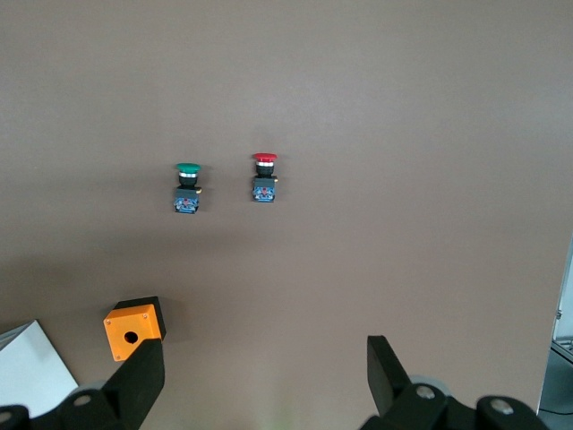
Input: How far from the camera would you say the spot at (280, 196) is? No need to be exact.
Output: Depth: 60cm.
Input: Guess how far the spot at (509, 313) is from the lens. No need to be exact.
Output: Around 71cm.
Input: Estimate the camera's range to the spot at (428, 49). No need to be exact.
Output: Somewhere near 57cm.
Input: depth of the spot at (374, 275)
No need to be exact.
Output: 65cm or so.
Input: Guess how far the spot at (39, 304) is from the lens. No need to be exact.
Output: Looks like 60cm.
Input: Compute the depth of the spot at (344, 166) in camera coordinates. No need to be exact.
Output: Around 60cm.
